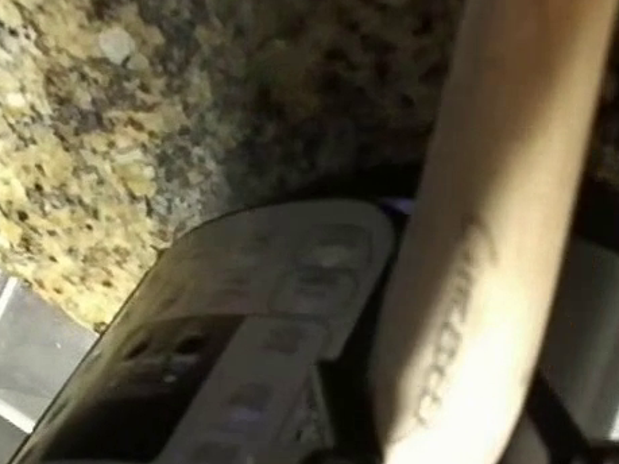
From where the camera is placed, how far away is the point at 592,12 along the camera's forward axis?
150mm

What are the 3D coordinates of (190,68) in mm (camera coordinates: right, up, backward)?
(-41, 55, -341)

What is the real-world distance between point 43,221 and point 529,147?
32.9 cm

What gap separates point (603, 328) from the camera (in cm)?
24.9

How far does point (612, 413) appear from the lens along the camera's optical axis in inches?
9.23

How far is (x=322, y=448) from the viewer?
0.436 ft

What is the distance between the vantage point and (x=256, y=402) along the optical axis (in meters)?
0.218

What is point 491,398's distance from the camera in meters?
0.147

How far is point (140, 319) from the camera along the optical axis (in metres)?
0.274

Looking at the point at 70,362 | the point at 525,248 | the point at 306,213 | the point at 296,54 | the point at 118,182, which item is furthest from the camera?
the point at 70,362

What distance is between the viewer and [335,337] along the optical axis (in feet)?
0.748

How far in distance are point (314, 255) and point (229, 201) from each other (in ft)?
0.429

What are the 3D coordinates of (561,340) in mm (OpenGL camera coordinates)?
(62, -27, -246)

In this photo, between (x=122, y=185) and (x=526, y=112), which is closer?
(x=526, y=112)

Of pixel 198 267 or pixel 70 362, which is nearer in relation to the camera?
pixel 198 267

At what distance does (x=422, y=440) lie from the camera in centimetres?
14.8

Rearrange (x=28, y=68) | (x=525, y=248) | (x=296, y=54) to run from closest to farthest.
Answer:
(x=525, y=248) → (x=296, y=54) → (x=28, y=68)

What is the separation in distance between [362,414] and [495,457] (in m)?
0.023

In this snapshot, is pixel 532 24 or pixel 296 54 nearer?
pixel 532 24

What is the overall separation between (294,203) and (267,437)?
86 mm

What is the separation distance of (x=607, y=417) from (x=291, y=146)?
155 mm

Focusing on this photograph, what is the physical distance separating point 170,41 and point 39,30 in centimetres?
5.6

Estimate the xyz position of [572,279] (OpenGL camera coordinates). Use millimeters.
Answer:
(67, -13, -257)
